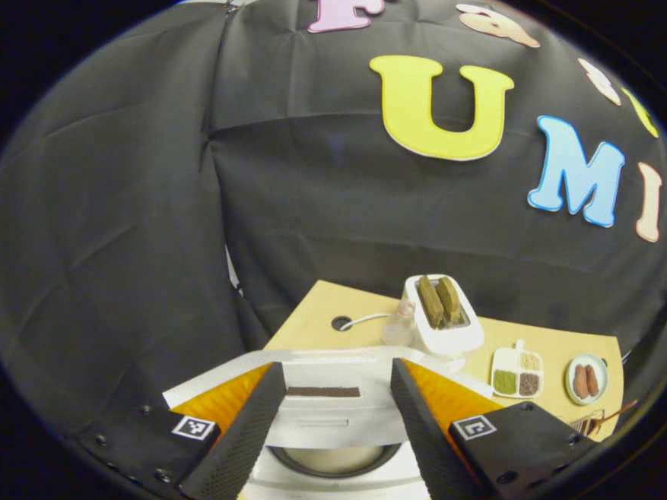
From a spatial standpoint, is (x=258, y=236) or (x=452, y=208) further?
(x=258, y=236)

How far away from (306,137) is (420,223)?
1.338ft

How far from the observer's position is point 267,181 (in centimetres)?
69.4

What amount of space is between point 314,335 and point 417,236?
414 millimetres

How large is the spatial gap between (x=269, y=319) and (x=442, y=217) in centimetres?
87.1

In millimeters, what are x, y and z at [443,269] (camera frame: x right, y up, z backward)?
(330, -63, -673)

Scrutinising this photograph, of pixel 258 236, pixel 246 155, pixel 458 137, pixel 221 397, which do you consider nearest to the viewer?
pixel 221 397

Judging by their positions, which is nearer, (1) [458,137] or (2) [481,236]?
(1) [458,137]

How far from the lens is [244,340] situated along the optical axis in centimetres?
100.4

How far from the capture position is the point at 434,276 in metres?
0.548

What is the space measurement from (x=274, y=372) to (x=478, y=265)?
2.245ft

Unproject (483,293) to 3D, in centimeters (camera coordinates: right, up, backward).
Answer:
(48.8, -15.6, -67.1)

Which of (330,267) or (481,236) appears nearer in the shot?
(481,236)

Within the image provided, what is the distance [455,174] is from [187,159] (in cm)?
77.1

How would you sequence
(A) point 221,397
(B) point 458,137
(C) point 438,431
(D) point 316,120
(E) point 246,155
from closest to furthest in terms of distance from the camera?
(C) point 438,431 → (A) point 221,397 → (B) point 458,137 → (D) point 316,120 → (E) point 246,155

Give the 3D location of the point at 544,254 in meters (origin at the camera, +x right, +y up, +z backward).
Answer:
(0.637, -0.005, -0.531)

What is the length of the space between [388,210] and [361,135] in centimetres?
23.8

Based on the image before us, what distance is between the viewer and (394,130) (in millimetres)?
522

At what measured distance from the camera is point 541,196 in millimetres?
460

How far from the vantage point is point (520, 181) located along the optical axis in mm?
469

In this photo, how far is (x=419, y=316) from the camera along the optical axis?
0.442 metres

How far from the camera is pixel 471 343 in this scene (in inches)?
14.36

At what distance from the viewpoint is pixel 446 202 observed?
575mm
